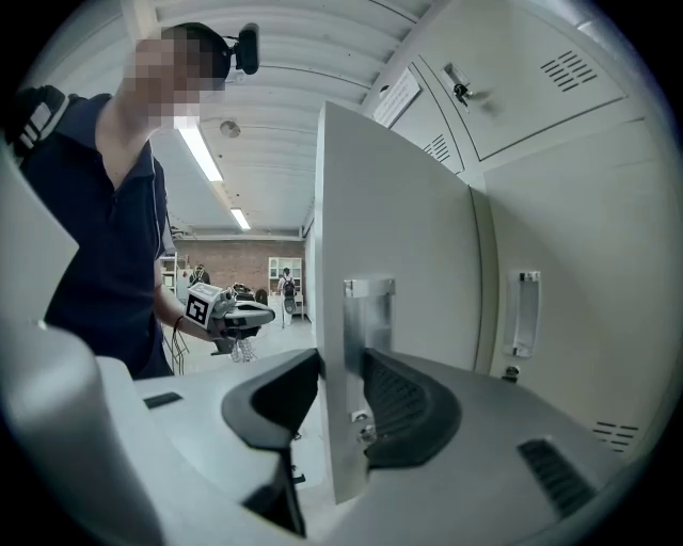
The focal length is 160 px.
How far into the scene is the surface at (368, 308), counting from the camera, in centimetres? 10.1 centimetres
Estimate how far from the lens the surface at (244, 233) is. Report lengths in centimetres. 426.0 centimetres
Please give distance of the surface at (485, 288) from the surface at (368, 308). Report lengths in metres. 0.214 metres
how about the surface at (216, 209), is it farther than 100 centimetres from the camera yes
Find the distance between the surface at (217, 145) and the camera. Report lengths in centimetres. 139.4 centimetres
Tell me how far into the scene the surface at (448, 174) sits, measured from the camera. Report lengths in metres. 0.147 metres
